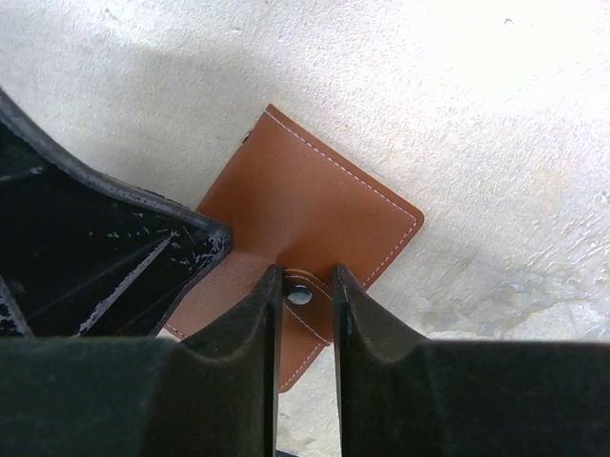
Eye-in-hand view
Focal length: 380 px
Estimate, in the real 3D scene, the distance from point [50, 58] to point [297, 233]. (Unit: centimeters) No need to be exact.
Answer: 12 centimeters
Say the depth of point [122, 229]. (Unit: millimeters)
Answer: 98 millimeters
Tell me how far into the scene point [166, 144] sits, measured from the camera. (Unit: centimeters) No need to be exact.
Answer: 16 centimeters
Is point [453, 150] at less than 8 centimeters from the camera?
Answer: No
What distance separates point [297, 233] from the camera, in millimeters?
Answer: 150 millimeters
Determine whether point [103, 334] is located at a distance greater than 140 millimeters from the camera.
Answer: No
